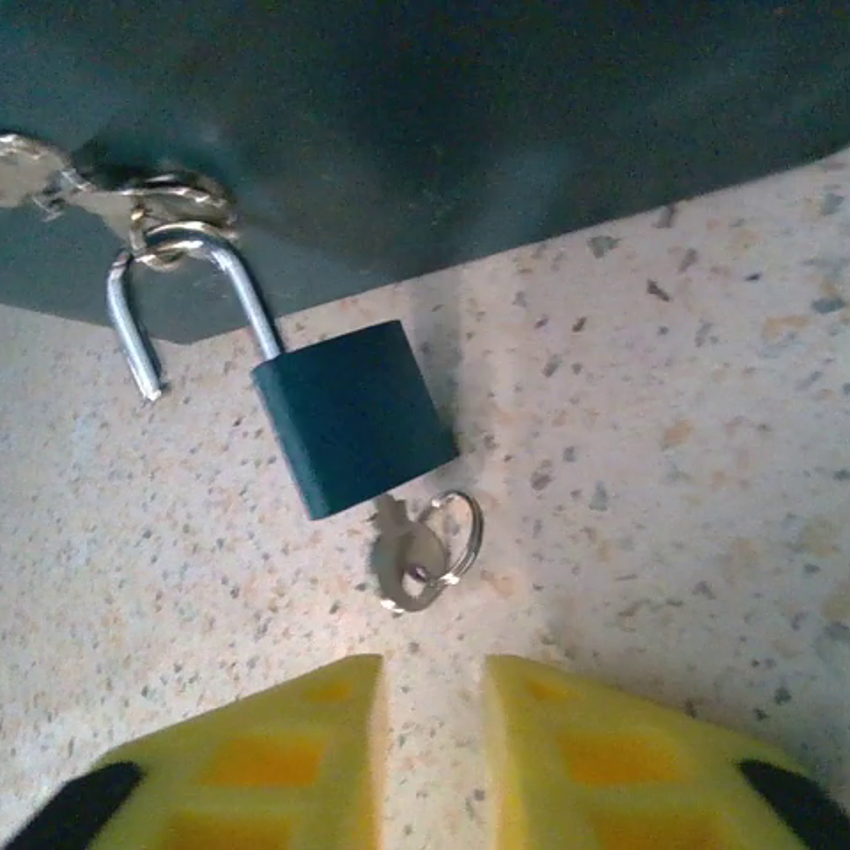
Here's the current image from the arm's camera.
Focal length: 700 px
**Question:** Does the padlock @ column 358, row 425 lie left or right of the jaws?
**Answer:** left

**Question:** How far in front of the end effector tip, along its axis, is the padlock @ column 358, row 425? Report lengths in metres. Leave out the unit.
**Answer:** 0.023

**Question:** need the TCP aimed at the padlock @ column 358, row 425, camera frame up or down?
**Answer:** up

